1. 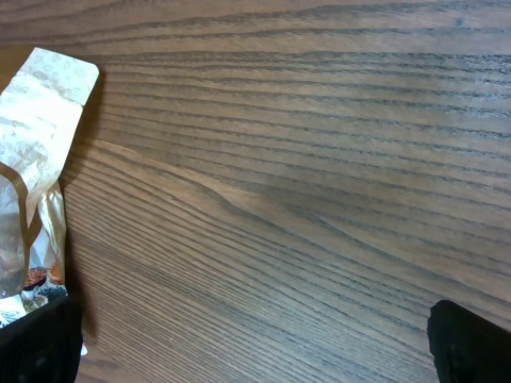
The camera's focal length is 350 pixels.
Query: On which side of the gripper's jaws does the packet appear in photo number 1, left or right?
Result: left
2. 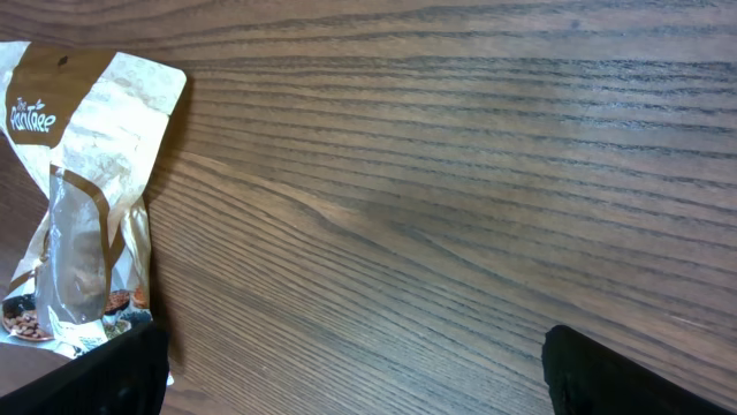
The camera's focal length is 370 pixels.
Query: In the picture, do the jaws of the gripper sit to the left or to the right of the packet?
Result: right
